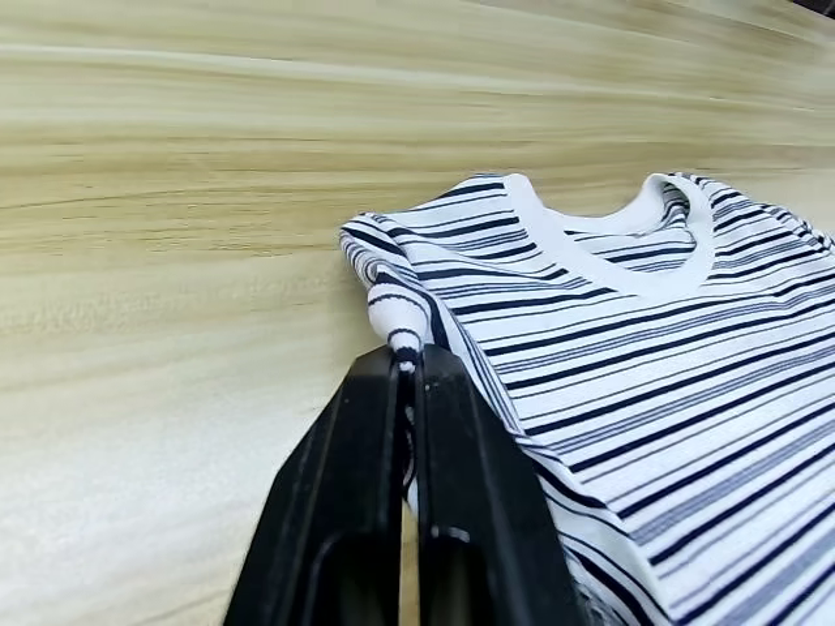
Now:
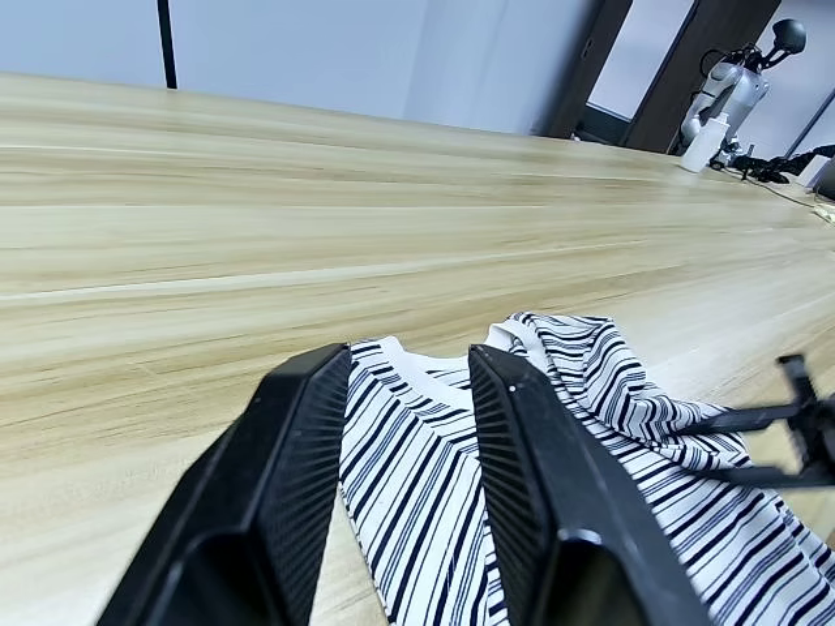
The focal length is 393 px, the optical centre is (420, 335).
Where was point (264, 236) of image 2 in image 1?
[340, 18]
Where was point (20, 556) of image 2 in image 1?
[35, 380]
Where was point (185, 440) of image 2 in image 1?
[255, 260]
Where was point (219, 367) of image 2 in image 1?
[293, 174]
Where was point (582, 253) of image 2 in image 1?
[742, 109]
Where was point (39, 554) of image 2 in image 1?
[63, 381]
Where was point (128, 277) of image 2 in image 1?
[168, 42]
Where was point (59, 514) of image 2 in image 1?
[90, 331]
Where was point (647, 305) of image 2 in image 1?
[821, 188]
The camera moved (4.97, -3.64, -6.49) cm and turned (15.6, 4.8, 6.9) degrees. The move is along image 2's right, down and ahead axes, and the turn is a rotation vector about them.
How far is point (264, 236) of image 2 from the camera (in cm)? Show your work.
Same point in image 1: (340, 18)
Lens distortion: small
With the camera's turn undone = (340, 18) rotated by (-15.6, -4.8, -6.9) degrees = (293, 172)
Parallax in y = 172 - 236 = -64 px
Pixels from centre = 172 - 335 = -163 px
Depth = (focal length * move down - pixels from centre * move ahead) / parallax = (393 * (-3.64) - (-163) * (-6.49)) / (-64) = (-1430.52 - 1057.87) / (-64) = -2488.39 / (-64) = 38.9 cm
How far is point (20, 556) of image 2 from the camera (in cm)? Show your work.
Same point in image 1: (35, 380)
Lens distortion: too large to triangulate
Depth by eye ~ 16.2 cm
